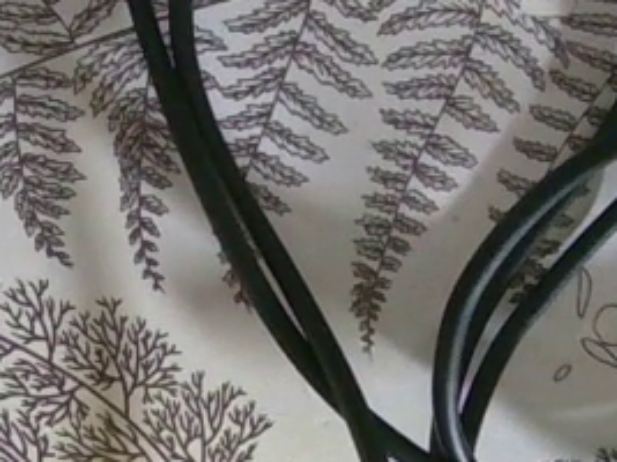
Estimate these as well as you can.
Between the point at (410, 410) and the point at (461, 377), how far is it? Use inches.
0.3 inches
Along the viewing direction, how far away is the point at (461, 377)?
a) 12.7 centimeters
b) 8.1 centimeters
a
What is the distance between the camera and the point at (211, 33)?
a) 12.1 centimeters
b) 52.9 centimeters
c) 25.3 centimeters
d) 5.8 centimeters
a
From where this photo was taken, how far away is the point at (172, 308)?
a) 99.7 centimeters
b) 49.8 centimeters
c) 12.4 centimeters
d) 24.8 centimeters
c
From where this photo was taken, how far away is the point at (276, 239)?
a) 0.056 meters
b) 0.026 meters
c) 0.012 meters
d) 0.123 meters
d
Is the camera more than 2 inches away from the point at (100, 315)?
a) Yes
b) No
a
